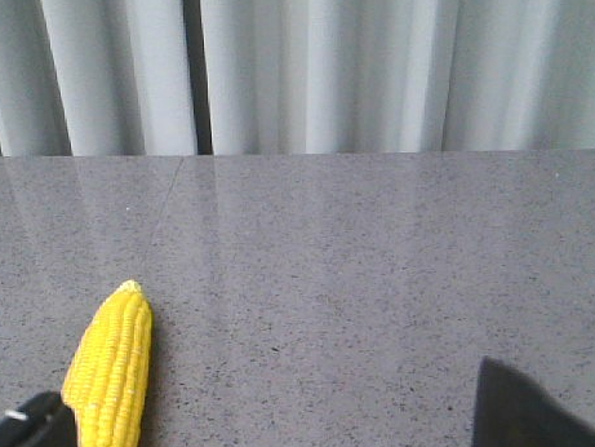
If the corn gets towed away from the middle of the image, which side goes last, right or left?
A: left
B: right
B
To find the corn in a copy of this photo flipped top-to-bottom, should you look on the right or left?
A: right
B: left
B
